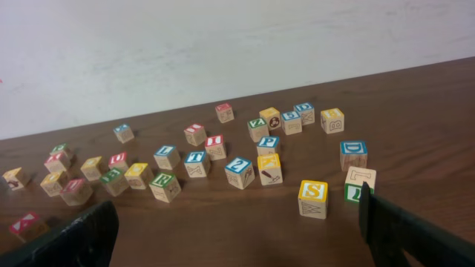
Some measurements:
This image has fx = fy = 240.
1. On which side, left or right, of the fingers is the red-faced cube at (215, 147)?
left
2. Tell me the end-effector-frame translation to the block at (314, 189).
9.0 centimetres right, 10.4 centimetres down, 15.4 centimetres forward
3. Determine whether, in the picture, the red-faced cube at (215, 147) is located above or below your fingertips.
above
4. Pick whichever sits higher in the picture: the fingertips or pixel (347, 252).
the fingertips
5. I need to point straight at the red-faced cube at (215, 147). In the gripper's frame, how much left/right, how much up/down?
3.5 centimetres left, 11.9 centimetres down
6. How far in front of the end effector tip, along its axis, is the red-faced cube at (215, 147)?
~28.4 centimetres
